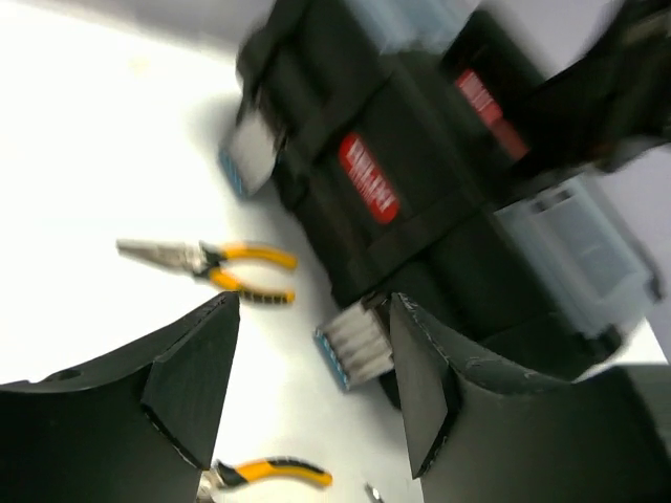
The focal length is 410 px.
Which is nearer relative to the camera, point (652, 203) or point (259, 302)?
point (259, 302)

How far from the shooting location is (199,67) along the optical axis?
503 millimetres

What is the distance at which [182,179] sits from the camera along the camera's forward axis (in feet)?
1.379

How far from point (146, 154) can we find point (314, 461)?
0.334 meters

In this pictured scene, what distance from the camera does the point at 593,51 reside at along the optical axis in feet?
0.737

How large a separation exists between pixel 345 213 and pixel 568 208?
179 millimetres

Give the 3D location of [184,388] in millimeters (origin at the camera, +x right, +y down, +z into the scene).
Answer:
(-33, 31, 95)

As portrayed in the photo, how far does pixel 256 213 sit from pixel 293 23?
0.185 metres

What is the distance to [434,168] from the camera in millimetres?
301

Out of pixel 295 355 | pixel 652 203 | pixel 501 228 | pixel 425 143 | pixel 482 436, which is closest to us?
pixel 482 436

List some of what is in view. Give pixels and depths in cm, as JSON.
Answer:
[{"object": "silver latch", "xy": [356, 351], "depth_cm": 37.2}, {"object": "toolbox", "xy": [419, 199], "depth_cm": 31.0}]

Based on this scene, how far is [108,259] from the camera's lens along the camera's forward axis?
1.153ft

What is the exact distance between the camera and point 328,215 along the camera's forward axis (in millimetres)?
374

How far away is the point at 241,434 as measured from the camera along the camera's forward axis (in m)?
0.336

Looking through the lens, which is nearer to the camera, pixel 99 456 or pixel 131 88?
pixel 99 456

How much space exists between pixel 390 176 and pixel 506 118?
93mm

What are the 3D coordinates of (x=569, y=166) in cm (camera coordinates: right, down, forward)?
(15.8, -5.8, 26.7)

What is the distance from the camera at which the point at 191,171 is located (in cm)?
42.9
